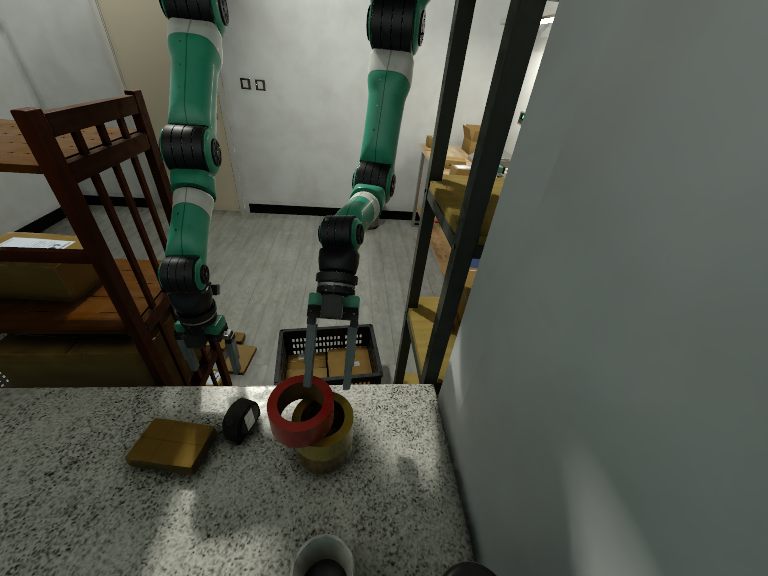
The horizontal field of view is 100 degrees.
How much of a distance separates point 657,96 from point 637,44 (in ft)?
0.170

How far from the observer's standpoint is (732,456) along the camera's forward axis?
0.573 ft

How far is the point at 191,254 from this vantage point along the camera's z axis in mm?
557

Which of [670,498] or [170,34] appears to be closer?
[670,498]

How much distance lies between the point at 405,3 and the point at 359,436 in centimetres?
83.1

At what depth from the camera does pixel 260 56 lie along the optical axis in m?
2.789

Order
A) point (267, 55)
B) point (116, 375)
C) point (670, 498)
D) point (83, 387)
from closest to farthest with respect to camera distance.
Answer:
1. point (670, 498)
2. point (83, 387)
3. point (116, 375)
4. point (267, 55)

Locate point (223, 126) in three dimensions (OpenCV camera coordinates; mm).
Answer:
(-1549, -1558, 3083)

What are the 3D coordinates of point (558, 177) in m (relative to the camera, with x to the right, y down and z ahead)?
(0.178, -0.113, 0.327)

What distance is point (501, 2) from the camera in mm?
2695

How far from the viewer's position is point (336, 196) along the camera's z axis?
3.579 m

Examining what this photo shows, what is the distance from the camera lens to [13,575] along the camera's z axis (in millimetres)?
440

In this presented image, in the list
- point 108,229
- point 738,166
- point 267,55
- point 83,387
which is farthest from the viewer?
point 108,229

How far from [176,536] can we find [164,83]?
3.620 metres

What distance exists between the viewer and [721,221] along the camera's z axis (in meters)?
0.182

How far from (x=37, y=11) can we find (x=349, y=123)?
99.77 inches

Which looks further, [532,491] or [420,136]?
[420,136]

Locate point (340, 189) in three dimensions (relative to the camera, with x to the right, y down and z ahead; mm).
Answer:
(-481, -1090, 3535)

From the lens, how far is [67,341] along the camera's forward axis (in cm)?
70.8

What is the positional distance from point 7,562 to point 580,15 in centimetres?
97.3

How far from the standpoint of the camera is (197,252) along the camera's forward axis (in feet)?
1.835

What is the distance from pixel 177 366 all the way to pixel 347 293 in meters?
0.571

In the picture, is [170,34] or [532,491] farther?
[170,34]
